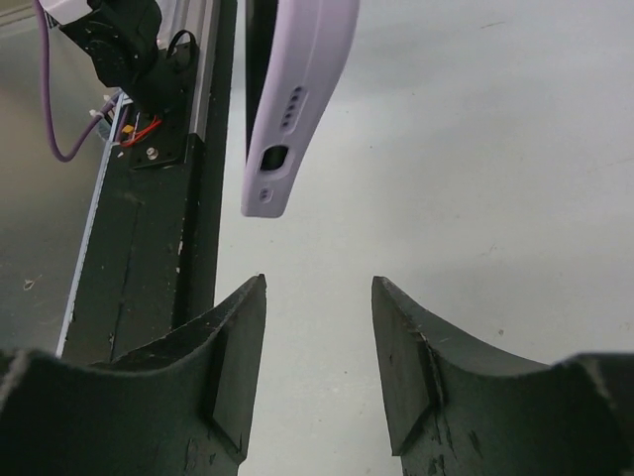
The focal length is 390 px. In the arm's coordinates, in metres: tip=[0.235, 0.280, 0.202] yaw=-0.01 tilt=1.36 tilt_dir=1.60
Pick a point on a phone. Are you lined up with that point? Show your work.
Phone: pixel (298, 39)
Where the gripper would land if lowered straight down: (318, 284)
Offset right in the picture: about 0.020 m (measured parallel to the ground, though from here the point appears left of the landing spot)
Offset up in the picture: about -0.001 m
Picture right, in the arm's axes = (cos(yaw), sin(yaw)) = (cos(-0.01), sin(-0.01)) = (1.000, -0.010)
Picture up, in the arm's axes = (-sin(yaw), cos(yaw)) = (0.010, 1.000)
Move = offset right * picture right + offset up * picture up = 0.020 * (1.000, -0.010) + (-0.001) * (0.010, 1.000) = (0.020, -0.001) m
Goal = tip + move = (0.235, 0.280) + (0.020, -0.001) = (0.255, 0.279) m
Distance to move = sqrt(0.020^2 + (-0.001)^2) = 0.02002 m
Lined up (within 0.02 m)? 0.02002 >= 0.02, so no
